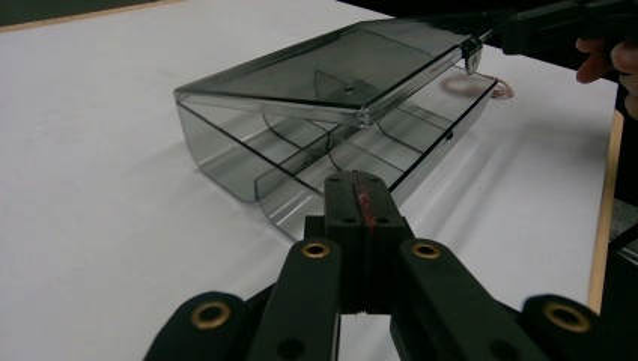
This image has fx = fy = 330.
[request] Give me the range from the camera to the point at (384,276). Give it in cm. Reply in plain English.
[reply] The depth of the point at (384,276) is 7.9 cm.
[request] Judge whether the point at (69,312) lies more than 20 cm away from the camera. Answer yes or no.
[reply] no
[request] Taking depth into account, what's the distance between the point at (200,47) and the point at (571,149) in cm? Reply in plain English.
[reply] The actual distance between the point at (200,47) and the point at (571,149) is close to 35.2 cm.
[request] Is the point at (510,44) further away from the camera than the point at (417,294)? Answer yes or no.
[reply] yes
